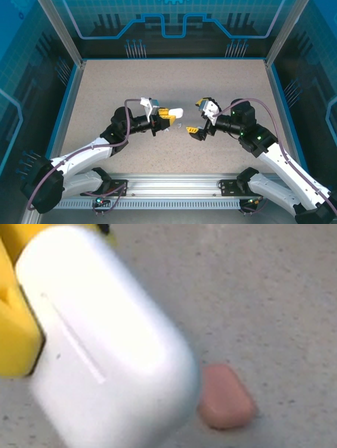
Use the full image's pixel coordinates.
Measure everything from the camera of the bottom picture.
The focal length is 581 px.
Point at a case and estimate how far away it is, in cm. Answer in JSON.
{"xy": [105, 348], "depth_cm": 12.9}
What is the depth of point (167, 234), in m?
0.662
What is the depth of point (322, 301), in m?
0.618
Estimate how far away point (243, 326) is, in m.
0.569
